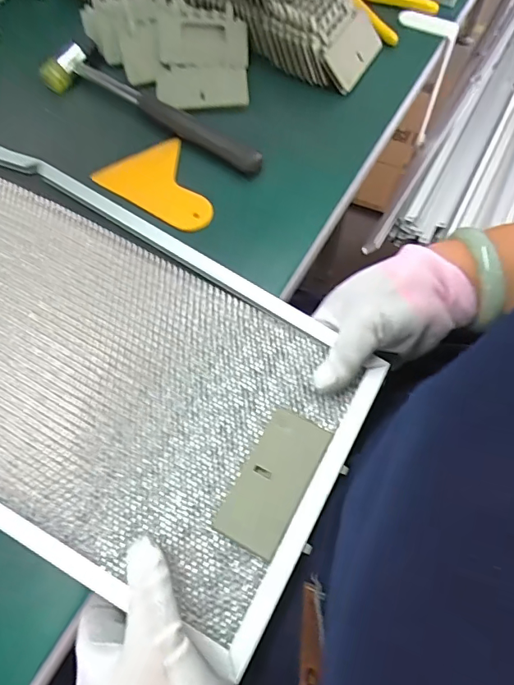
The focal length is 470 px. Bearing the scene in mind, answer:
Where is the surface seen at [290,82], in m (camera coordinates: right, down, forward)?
(0.033, -0.254, 0.463)

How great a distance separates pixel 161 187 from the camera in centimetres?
40.7

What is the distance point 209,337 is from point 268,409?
67 mm

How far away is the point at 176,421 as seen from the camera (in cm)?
31.7

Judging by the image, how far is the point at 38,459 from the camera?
30.7 cm

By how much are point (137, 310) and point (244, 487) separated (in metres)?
0.145

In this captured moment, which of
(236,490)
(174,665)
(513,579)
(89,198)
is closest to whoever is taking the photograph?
(513,579)

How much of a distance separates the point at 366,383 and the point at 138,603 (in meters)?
0.187

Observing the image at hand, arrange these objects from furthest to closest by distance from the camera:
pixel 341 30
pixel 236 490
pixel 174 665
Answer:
pixel 341 30
pixel 236 490
pixel 174 665

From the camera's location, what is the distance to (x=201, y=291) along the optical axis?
1.132 feet

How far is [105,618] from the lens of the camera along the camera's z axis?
0.858 feet

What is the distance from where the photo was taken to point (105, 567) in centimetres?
27.7

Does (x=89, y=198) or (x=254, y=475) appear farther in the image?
(x=89, y=198)

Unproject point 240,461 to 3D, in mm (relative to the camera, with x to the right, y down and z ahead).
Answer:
(-11, 76, 305)

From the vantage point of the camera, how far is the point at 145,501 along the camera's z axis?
29.7cm

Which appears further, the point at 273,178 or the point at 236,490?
the point at 273,178

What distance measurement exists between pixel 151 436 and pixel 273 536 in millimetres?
100

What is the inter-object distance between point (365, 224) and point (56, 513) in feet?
3.827

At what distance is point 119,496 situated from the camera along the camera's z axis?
0.976ft

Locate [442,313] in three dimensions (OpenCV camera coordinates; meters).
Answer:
(0.120, -0.019, 0.306)

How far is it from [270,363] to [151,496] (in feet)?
0.385

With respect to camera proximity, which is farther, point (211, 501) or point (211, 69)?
point (211, 69)

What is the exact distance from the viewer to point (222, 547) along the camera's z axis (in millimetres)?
283
